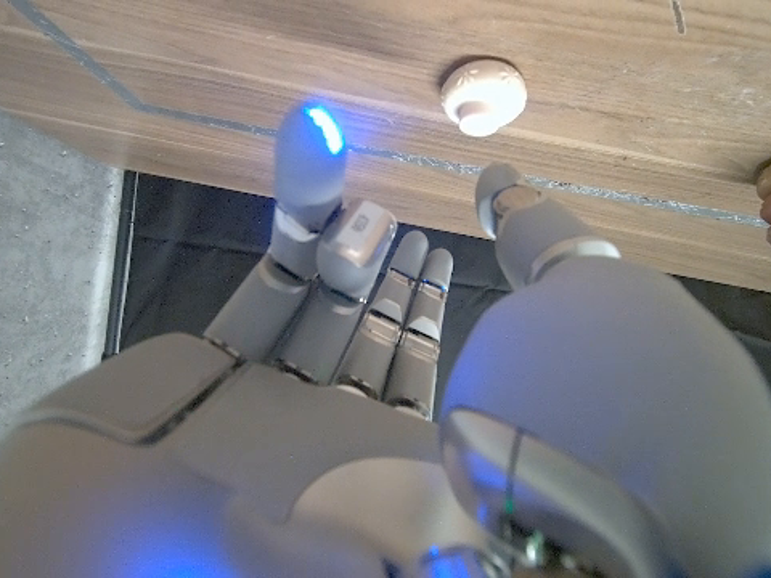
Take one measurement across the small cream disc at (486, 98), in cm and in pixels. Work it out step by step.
Real span ~ 4.3 cm
Edge pixels: (459, 68), (508, 122)
Span in pixels = sqrt((508 - 459)**2 + (122 - 68)**2) = 73 px
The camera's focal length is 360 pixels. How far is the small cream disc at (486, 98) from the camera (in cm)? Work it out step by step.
Depth = focal length * real span / span in pixels = 360 * 4.3 / 73 = 21.2 cm
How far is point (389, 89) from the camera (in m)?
0.244
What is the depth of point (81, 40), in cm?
25.3
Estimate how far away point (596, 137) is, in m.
0.255
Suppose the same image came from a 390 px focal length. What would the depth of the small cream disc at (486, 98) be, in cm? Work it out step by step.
Depth = focal length * real span / span in pixels = 390 * 4.3 / 73 = 23.0 cm
